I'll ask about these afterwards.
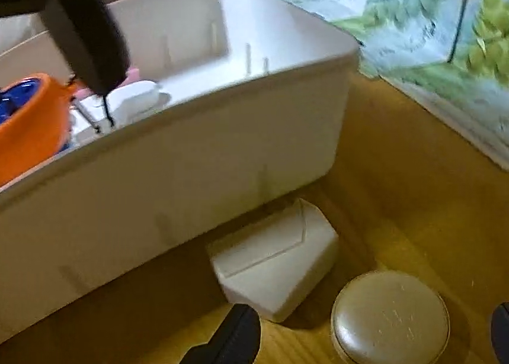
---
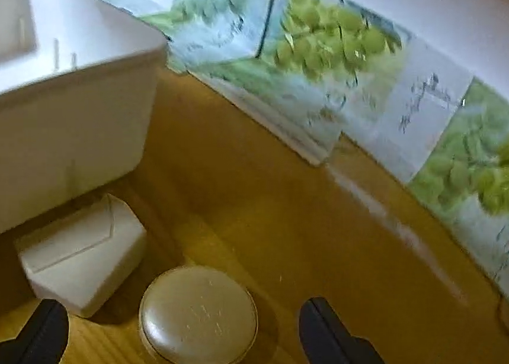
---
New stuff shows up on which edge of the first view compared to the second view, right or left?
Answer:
left
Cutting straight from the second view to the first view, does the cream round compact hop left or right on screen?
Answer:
right
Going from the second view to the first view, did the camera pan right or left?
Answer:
left
